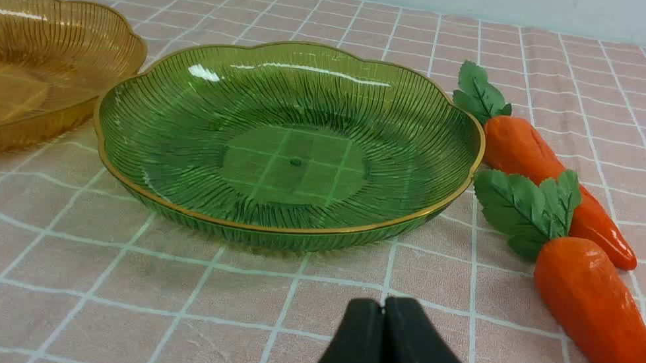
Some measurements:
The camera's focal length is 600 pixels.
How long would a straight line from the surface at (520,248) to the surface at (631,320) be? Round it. Approx. 0.09 m
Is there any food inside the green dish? No, the green dish is empty.
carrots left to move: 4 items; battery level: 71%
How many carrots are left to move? There are 4 items left to move.
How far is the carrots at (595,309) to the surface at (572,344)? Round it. Approx. 0.03 m
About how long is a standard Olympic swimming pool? A standard Olympic swimming pool is 50 metres long.
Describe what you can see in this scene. A green, ribbed, see-through dish with a gold-coloured rim sits on a surface with a pale grid pattern. Part of an amber dish is visible at the left, and orange carrots with green leaves lie to the right. Dark gripper tips show at the bottom edge.
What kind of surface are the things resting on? They are resting on a pinkish-beige surface with a pattern of pale crossing lines.
